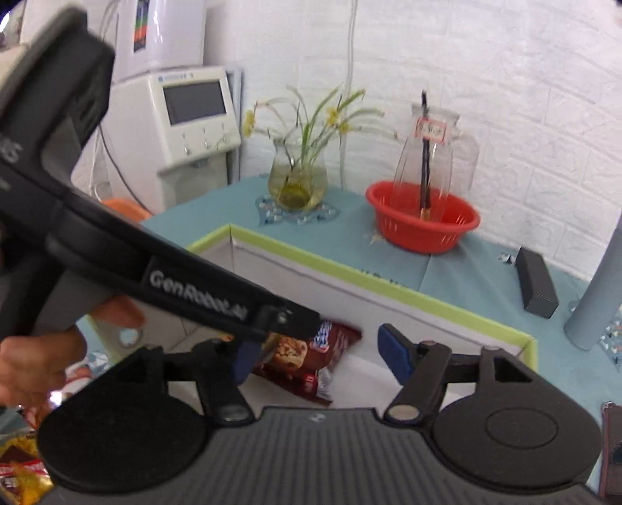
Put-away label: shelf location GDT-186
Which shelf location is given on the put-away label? Shelf location GDT-186
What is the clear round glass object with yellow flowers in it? It is a glass vase.
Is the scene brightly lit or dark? The scene is brightly lit.
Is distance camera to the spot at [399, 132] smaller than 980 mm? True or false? True
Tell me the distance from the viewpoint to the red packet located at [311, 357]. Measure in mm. 213 mm
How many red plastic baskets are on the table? There is one red plastic basket.
